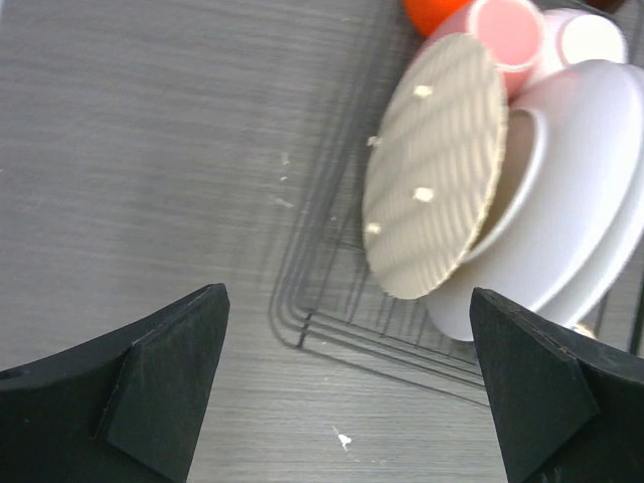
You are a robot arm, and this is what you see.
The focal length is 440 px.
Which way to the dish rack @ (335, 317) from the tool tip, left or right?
left
